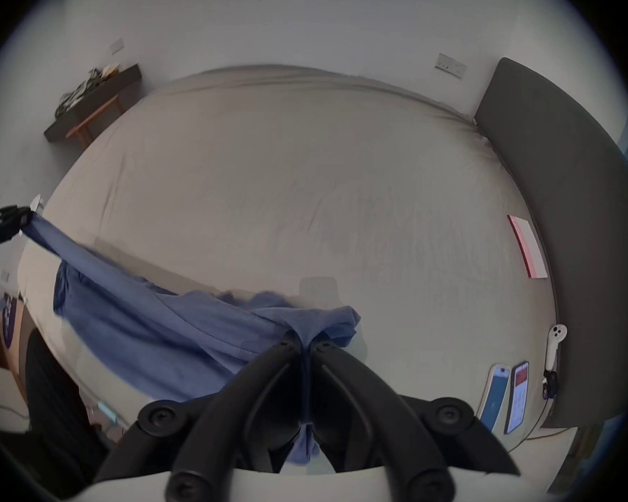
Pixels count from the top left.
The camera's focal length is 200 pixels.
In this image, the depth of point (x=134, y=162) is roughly 15.9 in.
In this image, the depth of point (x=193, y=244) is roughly 12.2 in.
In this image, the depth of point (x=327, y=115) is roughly 21.2 in.
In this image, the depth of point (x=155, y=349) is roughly 8.2 in.
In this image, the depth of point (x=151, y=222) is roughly 12.7 in.
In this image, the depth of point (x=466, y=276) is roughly 13.1 in.
